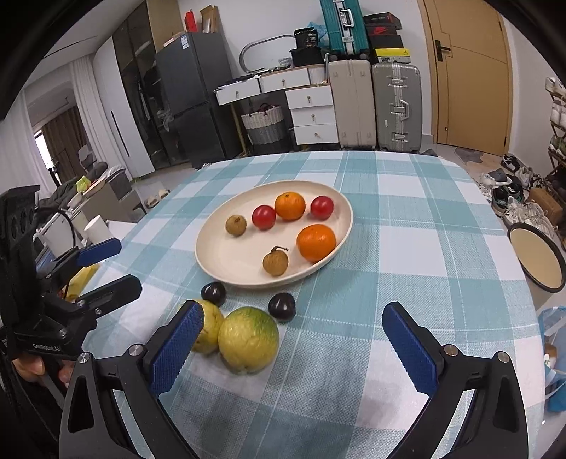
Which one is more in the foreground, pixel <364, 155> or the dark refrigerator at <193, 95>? Going with pixel <364, 155>.
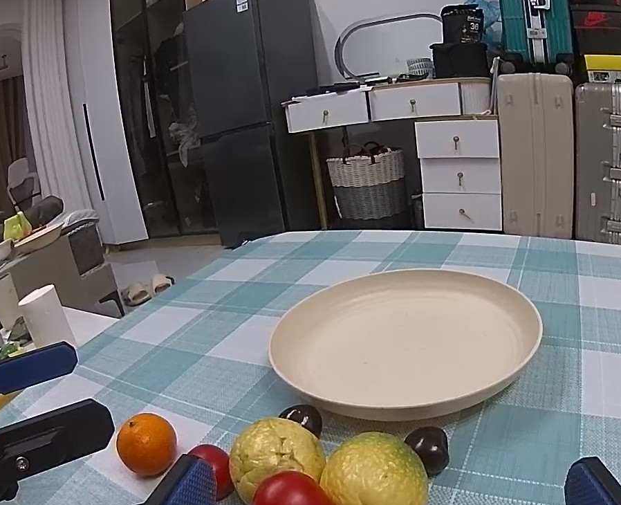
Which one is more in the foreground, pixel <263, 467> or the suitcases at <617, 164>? Going with pixel <263, 467>.
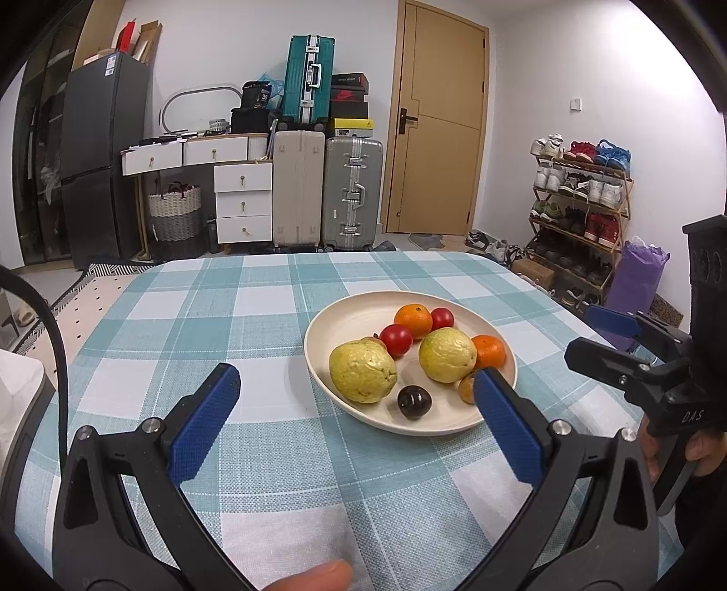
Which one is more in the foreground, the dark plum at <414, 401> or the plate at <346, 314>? Going with the dark plum.
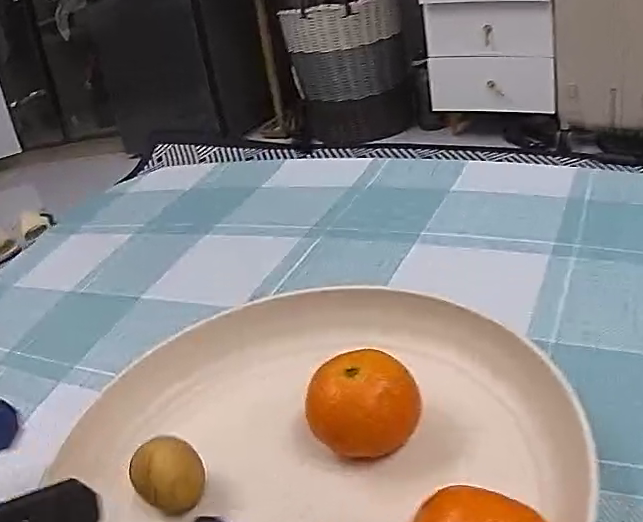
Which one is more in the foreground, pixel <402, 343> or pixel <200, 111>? Going with pixel <402, 343>.
